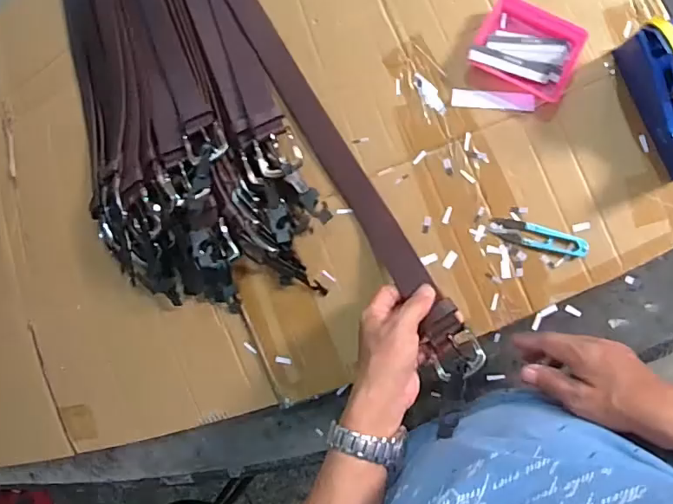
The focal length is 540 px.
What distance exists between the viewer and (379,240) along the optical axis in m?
0.567

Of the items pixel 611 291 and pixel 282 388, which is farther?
pixel 282 388

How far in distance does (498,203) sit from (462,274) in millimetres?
83

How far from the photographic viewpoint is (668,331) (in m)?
0.493

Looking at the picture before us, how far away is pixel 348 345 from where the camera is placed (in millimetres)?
578

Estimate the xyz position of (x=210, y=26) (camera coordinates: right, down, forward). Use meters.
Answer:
(-0.168, -0.269, 0.612)

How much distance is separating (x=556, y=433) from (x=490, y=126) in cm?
32.0

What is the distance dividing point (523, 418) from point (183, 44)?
55.9cm

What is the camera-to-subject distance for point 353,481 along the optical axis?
415mm

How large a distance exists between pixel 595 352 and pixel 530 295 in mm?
133

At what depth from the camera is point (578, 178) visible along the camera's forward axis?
1.650ft

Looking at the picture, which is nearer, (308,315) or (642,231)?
(642,231)

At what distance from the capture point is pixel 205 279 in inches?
25.09

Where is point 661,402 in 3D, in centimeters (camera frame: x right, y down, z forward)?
(23.7, 12.6, 34.3)

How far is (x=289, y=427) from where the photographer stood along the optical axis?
632 mm

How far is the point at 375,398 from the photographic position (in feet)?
1.458

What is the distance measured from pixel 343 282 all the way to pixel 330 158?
0.444 feet

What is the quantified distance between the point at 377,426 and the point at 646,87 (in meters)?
0.408

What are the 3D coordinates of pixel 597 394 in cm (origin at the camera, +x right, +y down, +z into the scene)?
(19.5, 11.9, 37.1)

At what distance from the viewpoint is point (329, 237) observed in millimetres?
583
